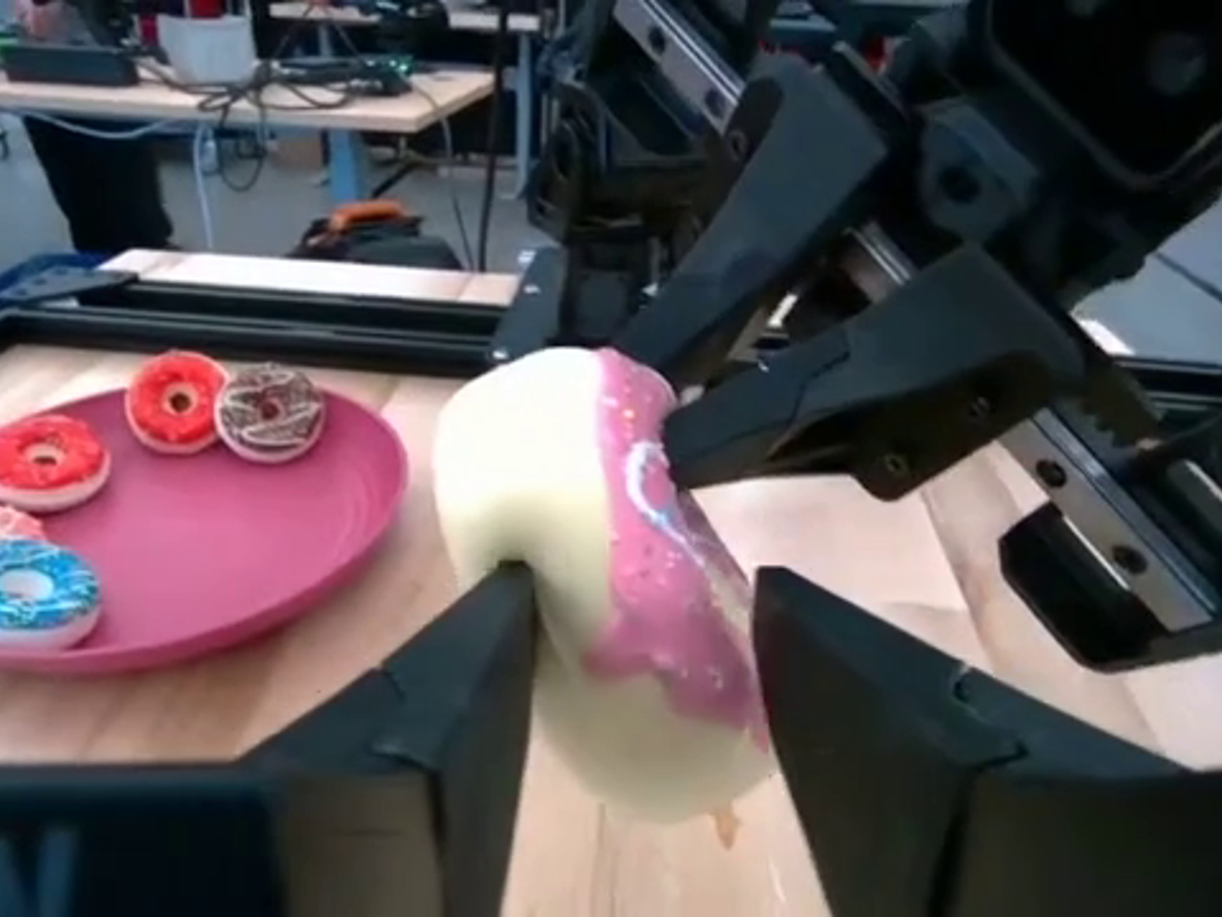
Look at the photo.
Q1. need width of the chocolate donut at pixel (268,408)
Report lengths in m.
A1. Looks like 0.048 m.

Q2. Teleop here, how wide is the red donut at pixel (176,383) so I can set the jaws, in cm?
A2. Best guess: 4.1 cm.

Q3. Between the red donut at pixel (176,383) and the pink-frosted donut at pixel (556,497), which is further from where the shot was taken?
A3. That's the red donut.

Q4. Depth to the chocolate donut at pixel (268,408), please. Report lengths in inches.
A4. 15.3 in, roughly.

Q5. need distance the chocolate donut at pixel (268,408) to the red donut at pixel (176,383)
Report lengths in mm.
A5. I'd say 49 mm.

